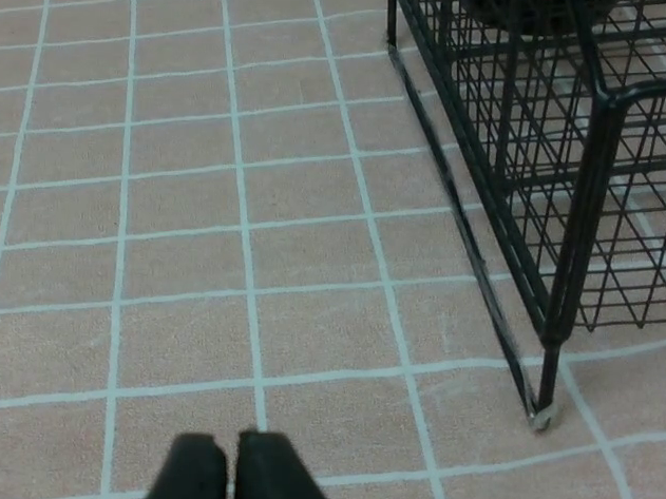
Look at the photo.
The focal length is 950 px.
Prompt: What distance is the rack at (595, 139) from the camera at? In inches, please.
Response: 8.8 in.

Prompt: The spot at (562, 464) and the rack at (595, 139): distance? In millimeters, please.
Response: 107 mm.

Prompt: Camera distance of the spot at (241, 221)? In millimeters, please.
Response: 371 mm.

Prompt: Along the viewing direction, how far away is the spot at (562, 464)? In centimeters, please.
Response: 28.7 cm.

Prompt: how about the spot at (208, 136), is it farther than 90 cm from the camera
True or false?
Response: False.

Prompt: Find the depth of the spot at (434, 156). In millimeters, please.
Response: 402 mm.

